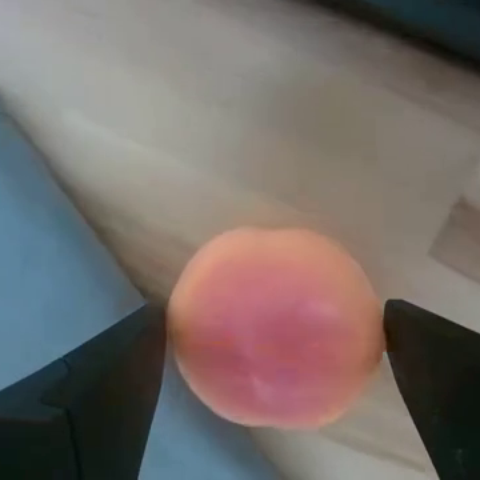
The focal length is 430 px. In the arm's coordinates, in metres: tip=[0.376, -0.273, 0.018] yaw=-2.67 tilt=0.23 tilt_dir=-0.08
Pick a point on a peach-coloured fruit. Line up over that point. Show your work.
Peach-coloured fruit: pixel (272, 324)
Going straight down, the gripper lands at: (276, 315)
Offset right in the picture ≈ 0.000 m
Offset up in the picture ≈ 0.002 m
Picture right, in the arm's axes = (cos(yaw), sin(yaw)) = (cos(-2.67), sin(-2.67)) = (-0.891, -0.454)
Picture up, in the arm's axes = (-sin(yaw), cos(yaw)) = (0.454, -0.891)
Move = offset right × picture right + offset up × picture up = 0.000 × (-0.891, -0.454) + 0.002 × (0.454, -0.891) = (0.001, -0.002) m
Goal = tip + move = (0.376, -0.273) + (0.001, -0.002) = (0.377, -0.275) m
Length of the move = √(0.001² + (-0.002)²) = 0.002 m
Lined up already (within 0.02 m)? 0.002 < 0.02, so yes
